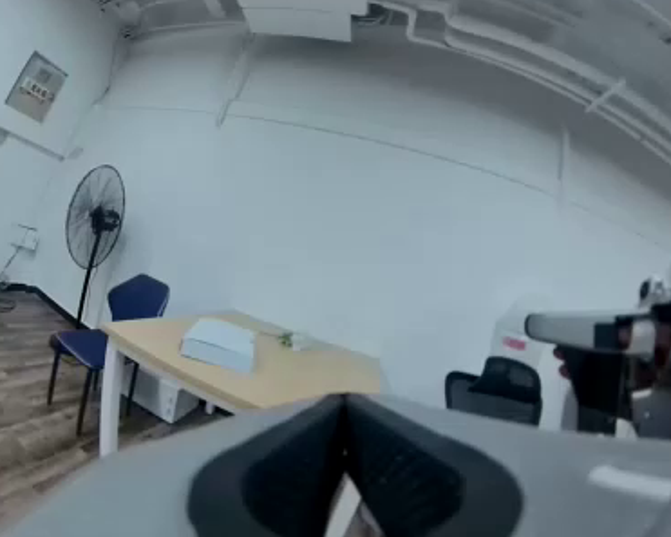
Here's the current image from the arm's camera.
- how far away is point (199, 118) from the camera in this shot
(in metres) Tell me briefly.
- In camera coordinates, point (199, 118) has a depth of 2.137 m.
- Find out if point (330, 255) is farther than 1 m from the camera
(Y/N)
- Y.
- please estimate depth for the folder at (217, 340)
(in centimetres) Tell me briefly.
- The folder at (217, 340) lies at roughly 94.4 cm from the camera.
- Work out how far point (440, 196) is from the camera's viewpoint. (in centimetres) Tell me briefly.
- The camera sees point (440, 196) at a depth of 188.6 cm.
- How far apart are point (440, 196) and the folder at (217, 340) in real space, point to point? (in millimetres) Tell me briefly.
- distance from point (440, 196) to the folder at (217, 340) is roughly 1717 mm
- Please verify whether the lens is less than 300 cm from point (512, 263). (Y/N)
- Y.
